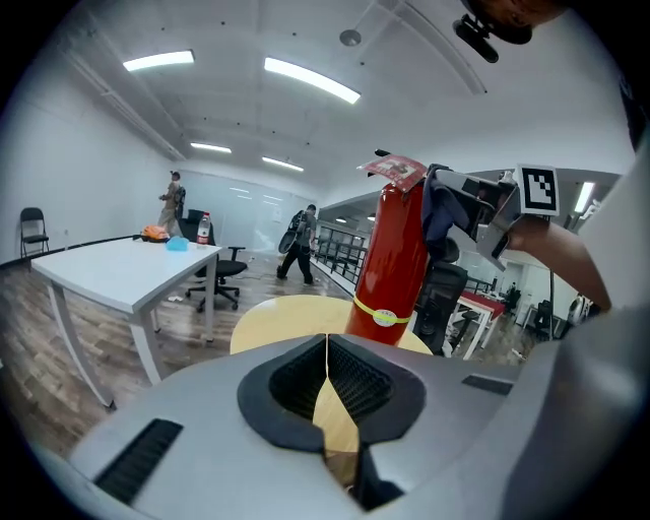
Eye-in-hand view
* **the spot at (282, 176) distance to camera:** 501.7 centimeters
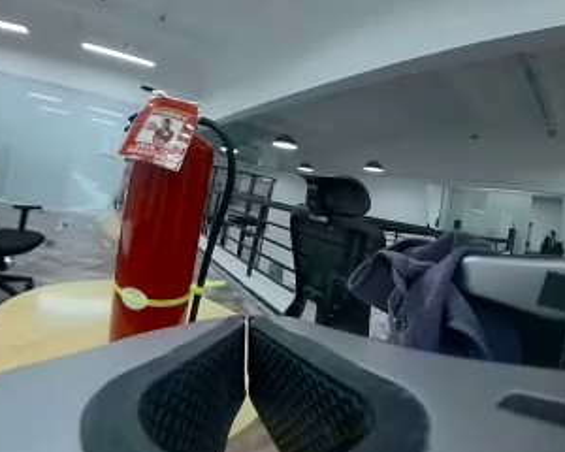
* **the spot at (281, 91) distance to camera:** 299.6 centimeters
